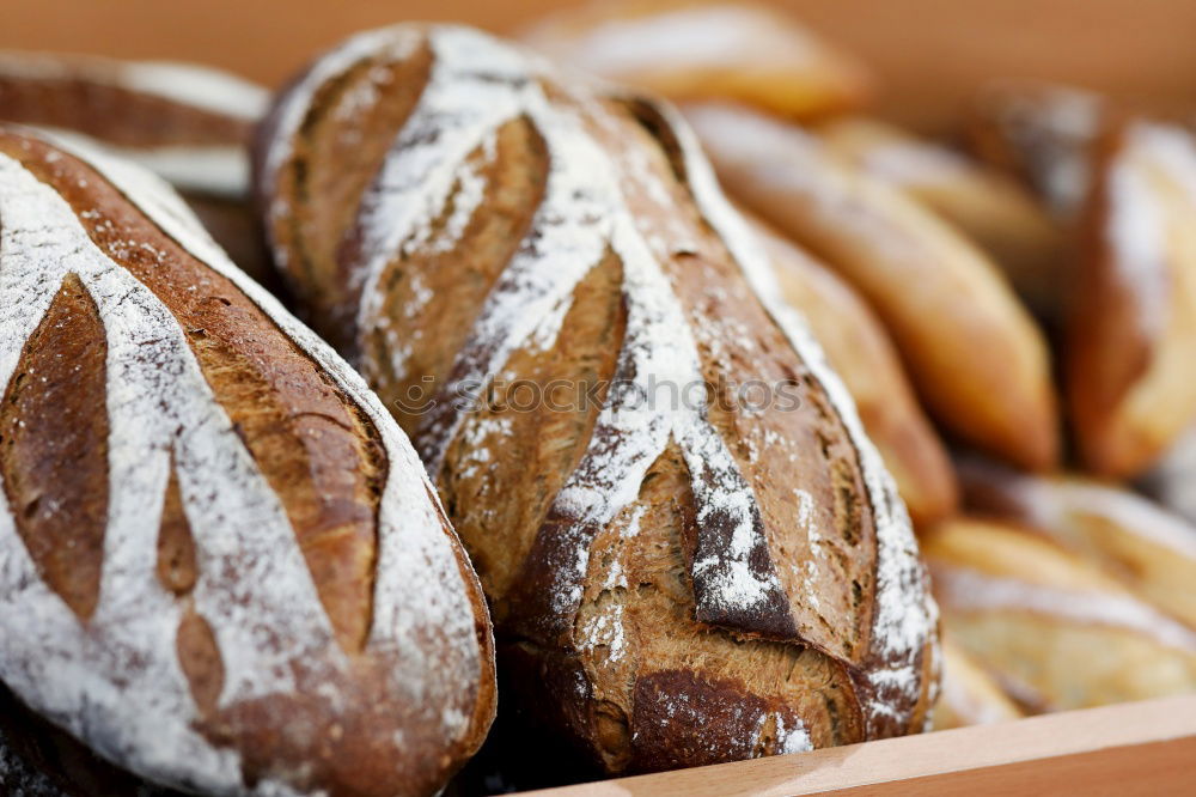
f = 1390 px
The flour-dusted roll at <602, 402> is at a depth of 0.38 m.
